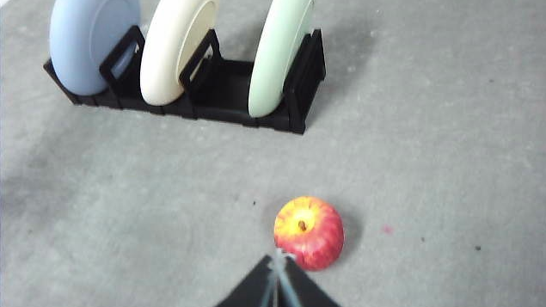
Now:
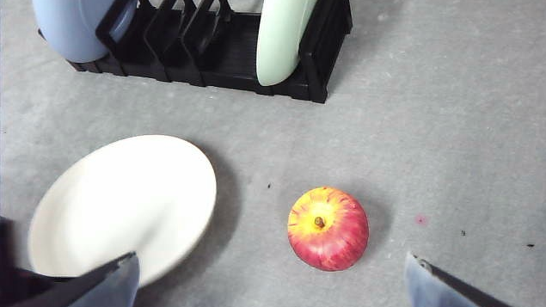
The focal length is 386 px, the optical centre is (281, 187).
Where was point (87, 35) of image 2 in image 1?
[91, 70]
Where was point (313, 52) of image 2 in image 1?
[295, 90]
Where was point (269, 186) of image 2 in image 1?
[254, 203]
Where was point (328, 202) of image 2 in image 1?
[309, 208]
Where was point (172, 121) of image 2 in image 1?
[165, 148]
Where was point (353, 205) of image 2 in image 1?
[331, 210]
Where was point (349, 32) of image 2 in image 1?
[323, 79]
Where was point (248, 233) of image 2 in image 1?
[234, 243]
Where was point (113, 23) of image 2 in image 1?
[115, 62]
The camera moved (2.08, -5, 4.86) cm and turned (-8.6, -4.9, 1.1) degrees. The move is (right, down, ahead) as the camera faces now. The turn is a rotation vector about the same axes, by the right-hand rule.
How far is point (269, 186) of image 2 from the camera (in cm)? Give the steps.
Same point in image 1: (254, 203)
Lens distortion: small
Without the rotation = (254, 203) rotated by (8.6, 4.9, -1.1) degrees = (287, 145)
Disparity in y = 145 - 186 = -41 px
Pixels from centre = 145 - 187 = -42 px
Depth = (focal length × move down - pixels from centre × move ahead) / disparity = (386 × (-5) - (-42) × 4.86) / (-41) = (-1930 - (-204.12)) / (-41) = -1725.88 / (-41) = 42.1 cm
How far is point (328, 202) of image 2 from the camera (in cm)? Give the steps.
Same point in image 1: (309, 208)
Lens distortion: small
Without the rotation = (309, 208) rotated by (8.6, 4.9, -1.1) degrees = (343, 149)
Disparity in y = 149 - 202 = -53 px
Pixels from centre = 149 - 187 = -38 px
Depth = (focal length × move down - pixels from centre × move ahead) / disparity = (386 × (-5) - (-38) × 4.86) / (-53) = (-1930 - (-184.68)) / (-53) = -1745.32 / (-53) = 32.9 cm
